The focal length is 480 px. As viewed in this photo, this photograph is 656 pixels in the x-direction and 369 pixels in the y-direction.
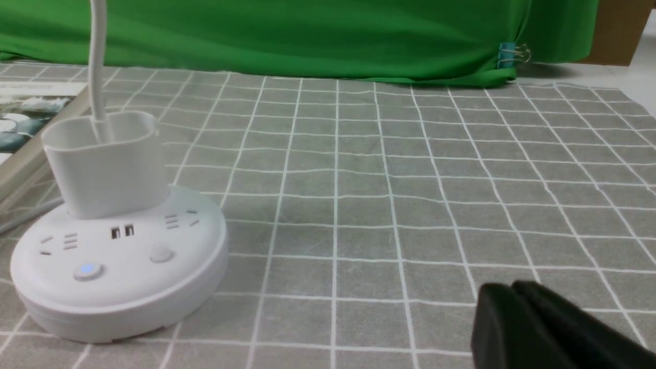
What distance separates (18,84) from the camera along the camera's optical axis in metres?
0.55

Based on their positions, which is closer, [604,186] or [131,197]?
[131,197]

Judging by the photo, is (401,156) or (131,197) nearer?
(131,197)

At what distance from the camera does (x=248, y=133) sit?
0.49 m

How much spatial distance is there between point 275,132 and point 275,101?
73 millimetres

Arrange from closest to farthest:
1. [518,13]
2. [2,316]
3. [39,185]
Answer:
[2,316] → [39,185] → [518,13]

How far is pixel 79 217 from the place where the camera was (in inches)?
13.12

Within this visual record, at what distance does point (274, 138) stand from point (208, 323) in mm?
231

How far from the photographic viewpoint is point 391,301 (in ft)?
1.04

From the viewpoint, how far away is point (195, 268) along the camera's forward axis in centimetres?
30.3

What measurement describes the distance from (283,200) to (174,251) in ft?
0.38

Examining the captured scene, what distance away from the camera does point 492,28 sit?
575 millimetres

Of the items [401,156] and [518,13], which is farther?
[518,13]

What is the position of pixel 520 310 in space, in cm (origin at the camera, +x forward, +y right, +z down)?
(9.3, 3.8, 2.5)

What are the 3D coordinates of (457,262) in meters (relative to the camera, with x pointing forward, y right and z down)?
(0.348, 0.095, 0.057)

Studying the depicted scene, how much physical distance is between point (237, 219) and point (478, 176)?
220 millimetres

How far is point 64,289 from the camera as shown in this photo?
0.28 meters

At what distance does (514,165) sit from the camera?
45.1 centimetres

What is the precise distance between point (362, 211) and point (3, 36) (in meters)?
0.56

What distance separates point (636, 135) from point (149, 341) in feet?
1.66

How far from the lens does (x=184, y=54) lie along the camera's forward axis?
24.28 inches

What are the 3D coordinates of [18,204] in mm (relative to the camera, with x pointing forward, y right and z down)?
(384, -246, 16)

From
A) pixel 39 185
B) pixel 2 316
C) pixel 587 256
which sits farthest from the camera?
pixel 39 185
